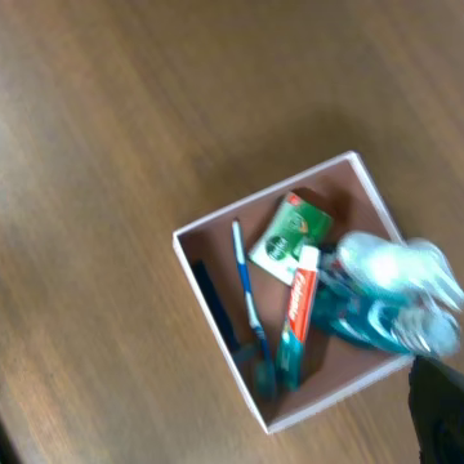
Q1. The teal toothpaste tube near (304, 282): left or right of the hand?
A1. Right

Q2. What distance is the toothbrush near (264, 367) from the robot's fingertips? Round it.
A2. 38 centimeters

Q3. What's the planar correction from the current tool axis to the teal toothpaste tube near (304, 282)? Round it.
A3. Right 12 centimeters, down 15 centimeters

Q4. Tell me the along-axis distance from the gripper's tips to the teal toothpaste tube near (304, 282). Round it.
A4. 30 centimeters

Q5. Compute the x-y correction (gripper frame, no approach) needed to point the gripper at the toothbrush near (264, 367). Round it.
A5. Right 8 centimeters, down 25 centimeters

